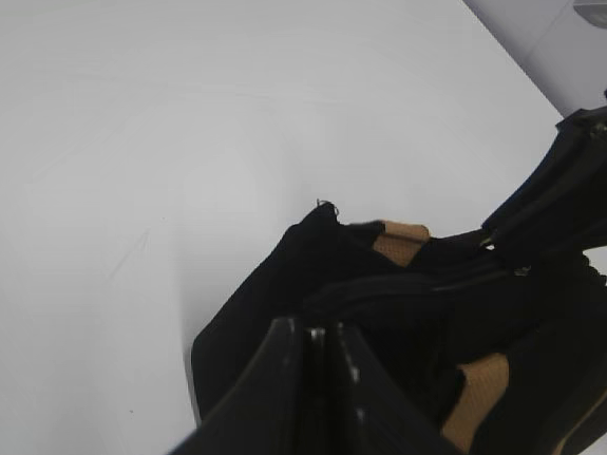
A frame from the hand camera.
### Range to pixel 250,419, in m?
0.077 metres

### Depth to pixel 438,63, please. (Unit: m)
0.741 metres

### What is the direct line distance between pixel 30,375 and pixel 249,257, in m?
0.169 metres

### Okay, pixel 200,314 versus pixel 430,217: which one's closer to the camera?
Pixel 200,314

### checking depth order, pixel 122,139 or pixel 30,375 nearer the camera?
Pixel 30,375

